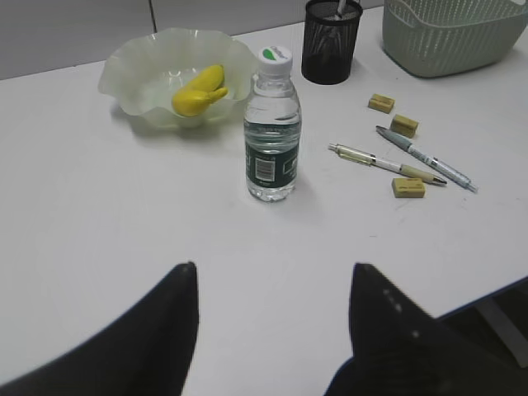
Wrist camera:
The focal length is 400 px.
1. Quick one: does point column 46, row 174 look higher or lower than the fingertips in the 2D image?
Higher
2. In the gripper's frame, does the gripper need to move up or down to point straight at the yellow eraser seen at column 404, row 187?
Down
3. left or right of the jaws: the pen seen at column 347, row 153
Right
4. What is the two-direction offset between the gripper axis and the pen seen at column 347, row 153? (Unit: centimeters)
Right by 10 cm; down by 7 cm
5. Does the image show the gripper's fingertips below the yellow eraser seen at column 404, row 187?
Yes
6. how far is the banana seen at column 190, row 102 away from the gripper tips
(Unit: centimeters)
Around 39 cm
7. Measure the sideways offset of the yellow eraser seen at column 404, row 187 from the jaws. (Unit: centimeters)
Right by 16 cm
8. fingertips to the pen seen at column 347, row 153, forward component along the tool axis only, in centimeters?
Around 39 cm
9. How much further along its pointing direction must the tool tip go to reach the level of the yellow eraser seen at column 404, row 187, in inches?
Around 13 in
